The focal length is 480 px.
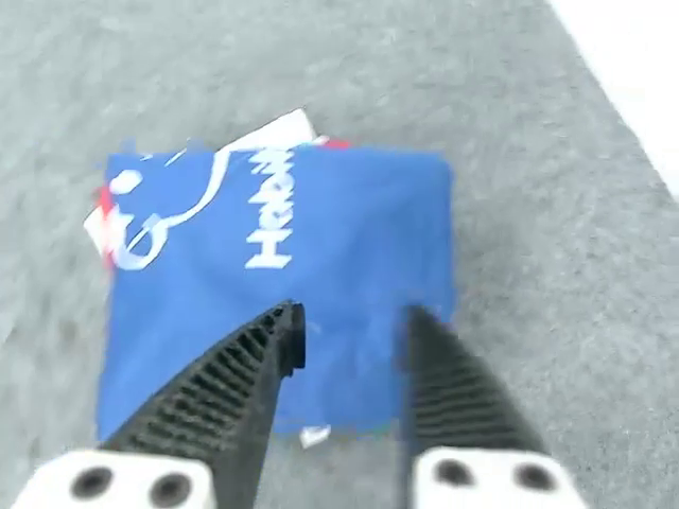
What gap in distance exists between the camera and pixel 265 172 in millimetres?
258

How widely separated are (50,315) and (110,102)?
16.0 centimetres

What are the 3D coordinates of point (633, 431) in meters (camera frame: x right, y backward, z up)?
(0.202, -0.324, -0.123)

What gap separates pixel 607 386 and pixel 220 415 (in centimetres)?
32.4

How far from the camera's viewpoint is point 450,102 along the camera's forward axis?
0.371 m

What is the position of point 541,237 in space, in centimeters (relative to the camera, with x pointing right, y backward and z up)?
(15.1, -35.1, 0.8)

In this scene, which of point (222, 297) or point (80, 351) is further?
point (80, 351)

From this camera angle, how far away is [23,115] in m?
0.355

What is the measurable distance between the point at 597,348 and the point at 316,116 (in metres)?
0.260

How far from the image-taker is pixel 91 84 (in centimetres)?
36.3

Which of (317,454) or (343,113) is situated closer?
(317,454)

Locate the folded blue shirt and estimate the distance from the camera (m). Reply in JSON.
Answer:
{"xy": [319, 223], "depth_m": 0.250}

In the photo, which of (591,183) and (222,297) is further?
(591,183)

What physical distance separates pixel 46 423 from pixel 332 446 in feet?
0.601

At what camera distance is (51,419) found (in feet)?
1.011

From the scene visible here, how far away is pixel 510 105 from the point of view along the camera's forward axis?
0.373 meters

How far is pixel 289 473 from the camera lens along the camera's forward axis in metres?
0.309

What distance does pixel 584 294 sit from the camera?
34.3 cm
